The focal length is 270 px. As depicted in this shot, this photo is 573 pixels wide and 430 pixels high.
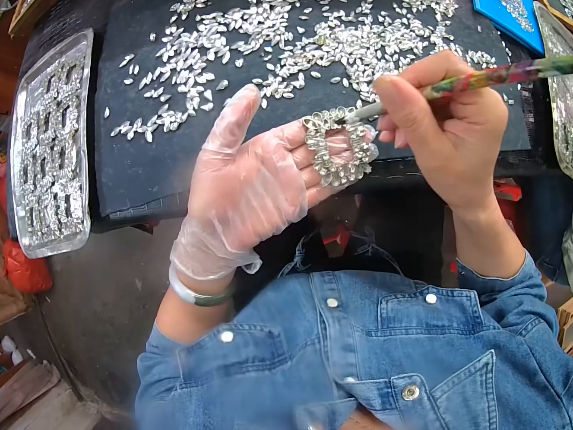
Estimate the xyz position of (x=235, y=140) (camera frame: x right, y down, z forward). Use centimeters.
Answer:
(-3.4, -5.0, 17.2)

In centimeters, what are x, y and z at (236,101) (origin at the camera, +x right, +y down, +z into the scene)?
(-3.3, -7.4, 16.1)

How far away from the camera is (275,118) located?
0.752 feet

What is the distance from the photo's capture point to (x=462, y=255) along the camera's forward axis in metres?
0.245

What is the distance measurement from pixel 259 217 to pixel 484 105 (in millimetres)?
172

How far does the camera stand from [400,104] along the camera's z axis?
11.8 centimetres

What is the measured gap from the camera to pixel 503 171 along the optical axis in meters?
0.221

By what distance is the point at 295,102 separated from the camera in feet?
0.749

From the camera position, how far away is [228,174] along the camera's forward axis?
7.01 inches

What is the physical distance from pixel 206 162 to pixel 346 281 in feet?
0.596

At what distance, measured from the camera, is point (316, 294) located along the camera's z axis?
0.254 metres

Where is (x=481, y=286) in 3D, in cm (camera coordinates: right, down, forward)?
(21.9, 8.2, 23.1)

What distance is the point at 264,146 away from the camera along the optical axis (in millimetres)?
197

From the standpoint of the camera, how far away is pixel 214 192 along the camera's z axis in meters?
0.176

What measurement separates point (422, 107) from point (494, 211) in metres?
0.115

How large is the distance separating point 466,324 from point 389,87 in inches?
8.15
